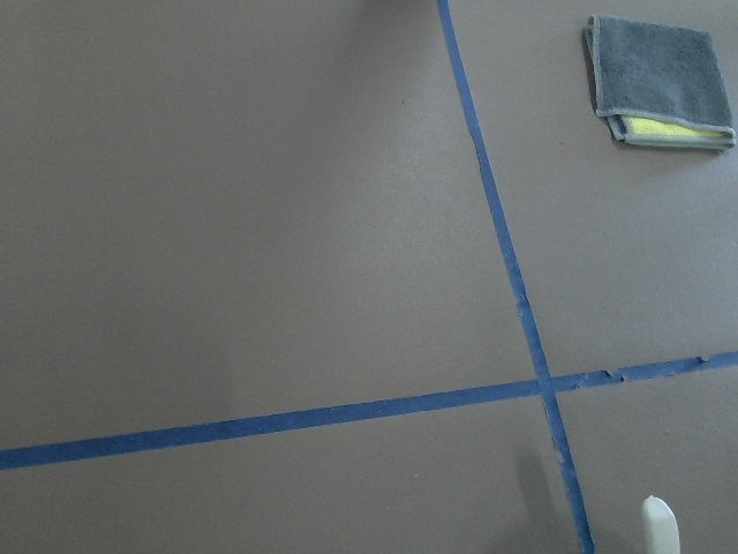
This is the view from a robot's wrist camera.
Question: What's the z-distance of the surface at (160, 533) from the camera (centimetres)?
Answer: 27.4cm or so.

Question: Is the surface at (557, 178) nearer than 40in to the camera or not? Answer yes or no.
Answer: yes

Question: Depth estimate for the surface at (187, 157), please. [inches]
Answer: Depth: 13.9in.

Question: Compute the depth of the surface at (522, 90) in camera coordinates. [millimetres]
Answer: Depth: 435mm.

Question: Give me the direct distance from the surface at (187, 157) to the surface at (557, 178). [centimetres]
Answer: Approximately 27.0cm.

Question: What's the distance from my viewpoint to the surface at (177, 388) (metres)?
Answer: The camera is 0.301m from the surface at (177, 388).

